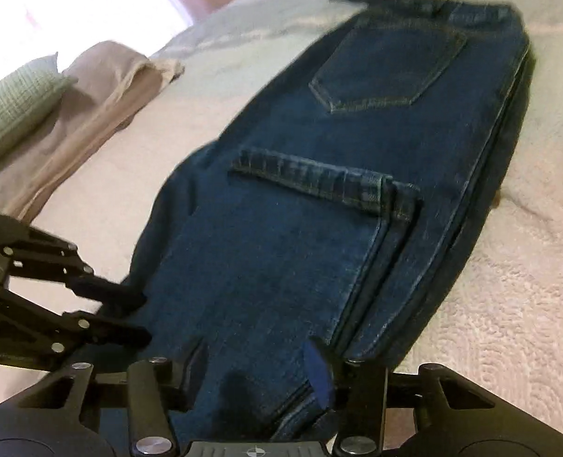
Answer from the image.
The range from the camera to the spot at x=128, y=211 is 16.5 inches.
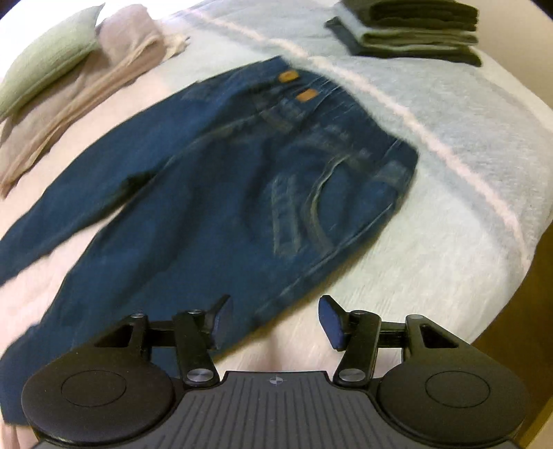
The range from the camera to the spot at x=279, y=219 is 9.6 inches.
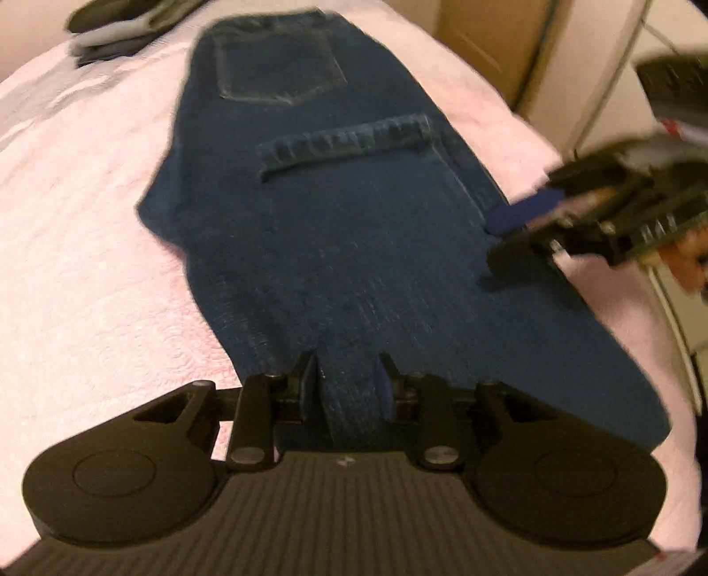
The range from the camera to the spot at x=347, y=523 is 1.7 inches.
